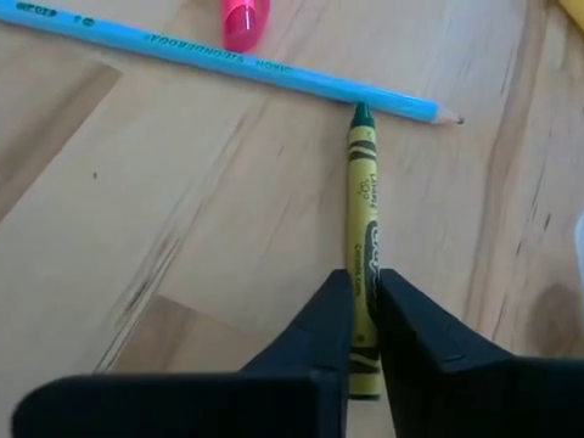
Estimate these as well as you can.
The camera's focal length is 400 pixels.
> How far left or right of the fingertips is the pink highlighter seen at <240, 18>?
1.3 inches to the left
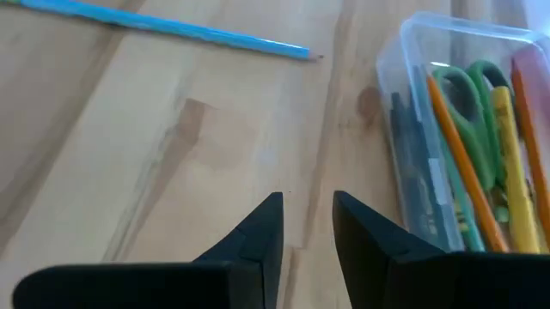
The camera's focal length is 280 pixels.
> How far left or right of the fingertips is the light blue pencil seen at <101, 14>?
4.4 inches to the left
